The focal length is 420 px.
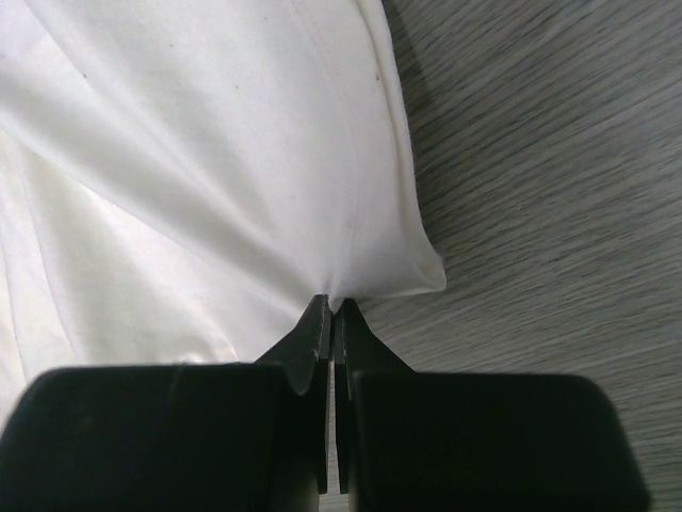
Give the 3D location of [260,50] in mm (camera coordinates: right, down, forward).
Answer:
(-27, -67, 135)

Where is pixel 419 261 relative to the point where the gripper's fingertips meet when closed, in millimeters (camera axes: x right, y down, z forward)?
(29, -16, -6)

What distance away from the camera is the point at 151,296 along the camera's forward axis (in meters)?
0.201

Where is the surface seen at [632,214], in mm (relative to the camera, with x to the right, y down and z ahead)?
(83, -12, 118)

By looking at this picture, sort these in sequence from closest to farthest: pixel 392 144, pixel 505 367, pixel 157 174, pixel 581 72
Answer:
pixel 581 72 < pixel 392 144 < pixel 505 367 < pixel 157 174

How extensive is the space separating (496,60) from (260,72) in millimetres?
74

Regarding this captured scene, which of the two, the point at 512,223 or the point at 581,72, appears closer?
the point at 581,72

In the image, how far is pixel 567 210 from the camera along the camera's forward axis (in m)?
0.124

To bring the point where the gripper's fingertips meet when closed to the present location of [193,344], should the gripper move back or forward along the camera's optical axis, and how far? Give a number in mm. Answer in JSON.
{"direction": "forward", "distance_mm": 52}

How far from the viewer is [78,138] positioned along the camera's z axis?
183 millimetres

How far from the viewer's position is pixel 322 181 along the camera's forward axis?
146 millimetres

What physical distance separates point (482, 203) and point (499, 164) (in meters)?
0.013

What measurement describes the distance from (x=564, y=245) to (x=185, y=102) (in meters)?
0.140

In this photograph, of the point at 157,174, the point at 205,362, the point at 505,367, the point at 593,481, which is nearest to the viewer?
the point at 593,481

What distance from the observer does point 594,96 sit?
0.110 metres

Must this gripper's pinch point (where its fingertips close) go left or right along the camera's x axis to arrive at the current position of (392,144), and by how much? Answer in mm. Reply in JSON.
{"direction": "right", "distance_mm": 18}

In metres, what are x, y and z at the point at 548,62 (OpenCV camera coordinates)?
(0.055, -0.052, 0.111)

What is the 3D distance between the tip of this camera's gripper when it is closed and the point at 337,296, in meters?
0.008

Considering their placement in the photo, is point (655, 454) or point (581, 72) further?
point (655, 454)

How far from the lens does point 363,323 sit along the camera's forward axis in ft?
0.373

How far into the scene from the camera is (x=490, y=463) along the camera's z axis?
0.099ft

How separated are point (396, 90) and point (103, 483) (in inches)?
4.70

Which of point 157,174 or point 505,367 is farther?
point 157,174

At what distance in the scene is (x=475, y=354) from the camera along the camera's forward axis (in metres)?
0.155

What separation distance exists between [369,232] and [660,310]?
92 millimetres

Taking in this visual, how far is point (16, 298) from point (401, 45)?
26.0 centimetres

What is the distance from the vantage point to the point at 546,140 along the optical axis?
0.119 metres
